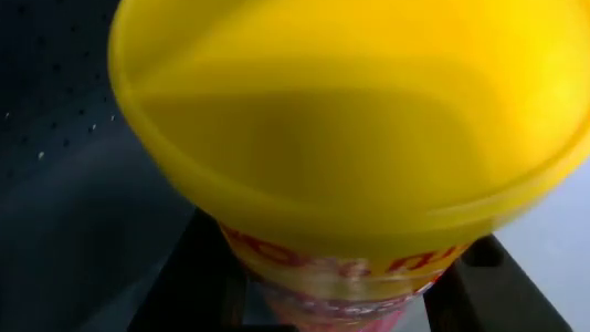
Report the depth value at the spot at (99, 90). (in millimetres)
Answer:
Around 349 millimeters.
If I drew a straight line from the spot at (43, 37) to the spot at (85, 189), how long would it be? (in millimetres)
Answer:
Around 132 millimeters.
Which is nearest the camera out of the spot at (85, 189) and the spot at (80, 322)?
Answer:
The spot at (80, 322).
Depth reading at the spot at (20, 162)? (in millimetres)
Answer:
Around 329 millimeters.
